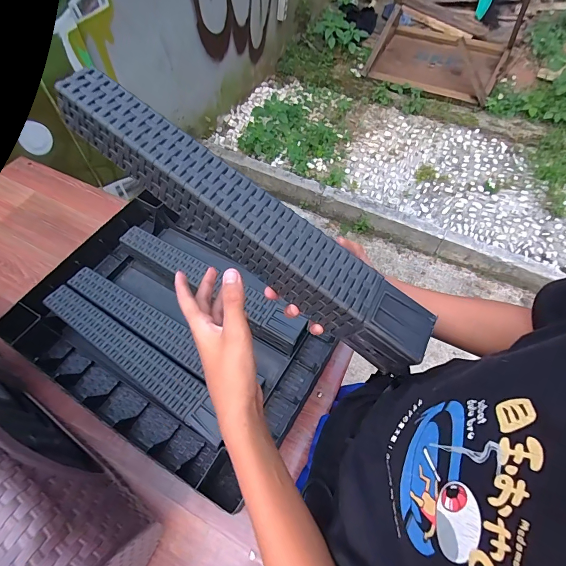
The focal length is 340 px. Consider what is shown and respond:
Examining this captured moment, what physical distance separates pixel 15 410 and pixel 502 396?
0.589 meters

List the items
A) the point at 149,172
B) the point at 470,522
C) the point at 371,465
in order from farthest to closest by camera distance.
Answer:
1. the point at 149,172
2. the point at 371,465
3. the point at 470,522

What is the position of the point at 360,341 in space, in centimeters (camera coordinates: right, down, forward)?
(8.0, 6.0, 35.6)

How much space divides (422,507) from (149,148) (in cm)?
36.8

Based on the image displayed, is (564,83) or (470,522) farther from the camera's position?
(564,83)

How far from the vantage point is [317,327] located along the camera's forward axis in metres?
0.372

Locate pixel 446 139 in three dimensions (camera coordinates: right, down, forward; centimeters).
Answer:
(96.5, -84.8, 203.0)

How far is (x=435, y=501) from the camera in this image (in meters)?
0.220

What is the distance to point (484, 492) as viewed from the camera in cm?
18.7

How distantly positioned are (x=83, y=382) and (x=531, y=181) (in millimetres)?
2175

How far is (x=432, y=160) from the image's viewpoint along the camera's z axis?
194.6 cm

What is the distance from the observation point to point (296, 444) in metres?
0.581

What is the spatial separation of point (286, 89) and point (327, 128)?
24.20 inches

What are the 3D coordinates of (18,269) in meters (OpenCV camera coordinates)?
(-0.611, -0.031, 0.795)

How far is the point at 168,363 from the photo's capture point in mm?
589

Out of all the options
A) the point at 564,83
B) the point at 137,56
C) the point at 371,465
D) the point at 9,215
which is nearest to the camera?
the point at 371,465

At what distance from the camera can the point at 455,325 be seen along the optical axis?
0.420 m

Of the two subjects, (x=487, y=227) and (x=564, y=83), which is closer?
(x=487, y=227)

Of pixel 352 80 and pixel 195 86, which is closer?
pixel 195 86

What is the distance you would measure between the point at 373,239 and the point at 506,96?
52.53 inches

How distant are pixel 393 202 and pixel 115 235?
1.397m

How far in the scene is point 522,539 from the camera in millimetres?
160

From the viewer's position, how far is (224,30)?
78.47 inches
